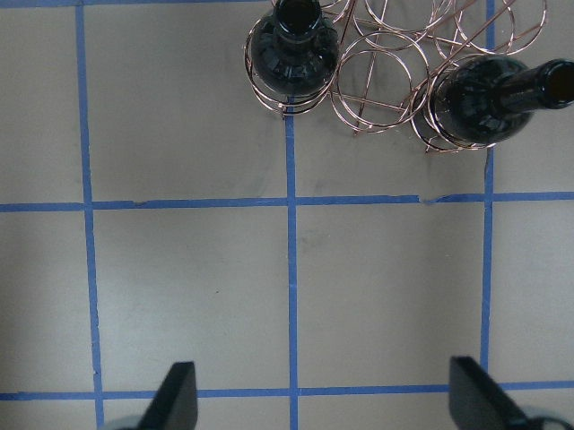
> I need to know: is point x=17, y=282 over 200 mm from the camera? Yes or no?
yes
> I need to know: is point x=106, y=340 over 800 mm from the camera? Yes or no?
no
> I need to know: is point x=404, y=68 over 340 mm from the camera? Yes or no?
yes
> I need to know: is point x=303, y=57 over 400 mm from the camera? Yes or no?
no
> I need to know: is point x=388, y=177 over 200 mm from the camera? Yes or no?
yes
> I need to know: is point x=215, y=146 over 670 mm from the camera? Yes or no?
no
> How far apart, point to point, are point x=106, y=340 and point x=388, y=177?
399 mm
